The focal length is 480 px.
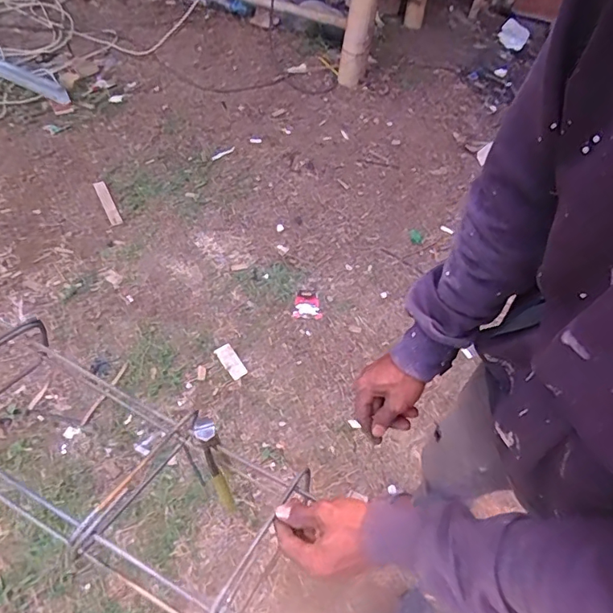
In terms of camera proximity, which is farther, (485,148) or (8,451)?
(485,148)

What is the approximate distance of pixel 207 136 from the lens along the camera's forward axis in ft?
7.043

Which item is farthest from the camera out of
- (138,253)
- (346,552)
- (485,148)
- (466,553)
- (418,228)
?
(485,148)

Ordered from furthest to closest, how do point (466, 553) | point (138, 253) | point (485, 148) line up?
point (485, 148)
point (138, 253)
point (466, 553)

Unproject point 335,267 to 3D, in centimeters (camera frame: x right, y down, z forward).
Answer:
(10.4, -13.8, 171.4)

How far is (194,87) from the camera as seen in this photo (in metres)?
2.379

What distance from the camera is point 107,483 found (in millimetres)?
1239

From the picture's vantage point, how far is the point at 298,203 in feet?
6.253

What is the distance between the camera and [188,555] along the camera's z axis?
1129 mm

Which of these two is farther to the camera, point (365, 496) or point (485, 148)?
point (485, 148)

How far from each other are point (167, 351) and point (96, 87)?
1631mm

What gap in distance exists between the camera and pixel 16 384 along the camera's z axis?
1.375 m

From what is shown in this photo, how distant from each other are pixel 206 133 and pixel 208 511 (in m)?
1.610

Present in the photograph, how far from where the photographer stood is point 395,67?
2593 millimetres

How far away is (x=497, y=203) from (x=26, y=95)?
254.6 centimetres

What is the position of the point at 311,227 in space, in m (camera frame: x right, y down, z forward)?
(0.020, -0.300, 1.834)

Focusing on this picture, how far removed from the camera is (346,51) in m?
2.188

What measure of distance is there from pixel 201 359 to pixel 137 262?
18.05 inches

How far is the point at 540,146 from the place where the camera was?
0.379 meters

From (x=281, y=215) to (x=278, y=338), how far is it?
1.848 feet

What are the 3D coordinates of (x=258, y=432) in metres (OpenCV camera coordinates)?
(-0.132, 0.347, 1.334)

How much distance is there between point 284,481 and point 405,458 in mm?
330
